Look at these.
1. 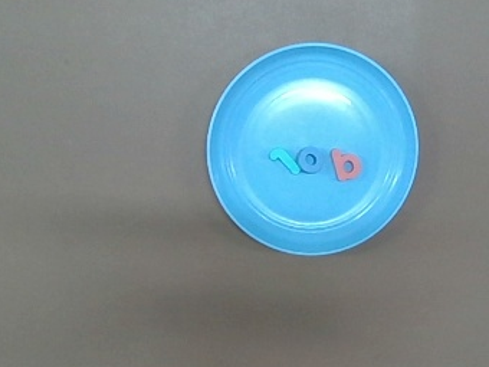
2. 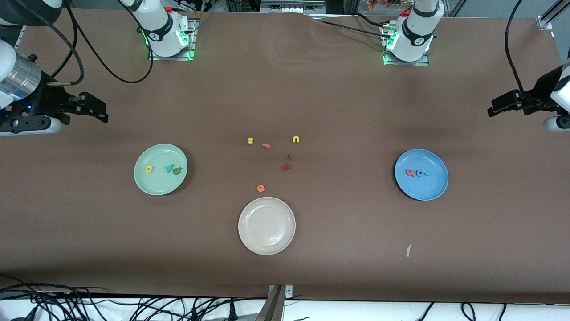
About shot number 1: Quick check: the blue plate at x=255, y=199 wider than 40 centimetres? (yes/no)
No
